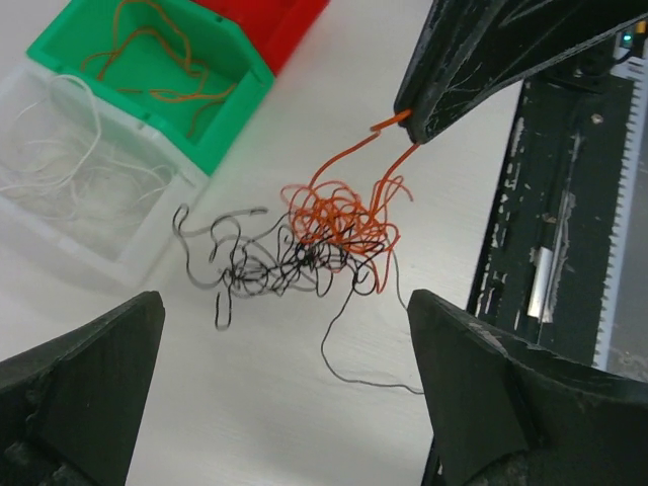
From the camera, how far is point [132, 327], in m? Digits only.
0.114
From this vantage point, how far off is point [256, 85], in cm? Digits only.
41.4
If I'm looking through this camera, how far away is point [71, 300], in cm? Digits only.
38.2
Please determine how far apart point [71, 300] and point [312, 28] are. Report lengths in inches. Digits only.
14.7
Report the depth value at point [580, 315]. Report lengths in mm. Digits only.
430
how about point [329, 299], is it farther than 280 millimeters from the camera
yes
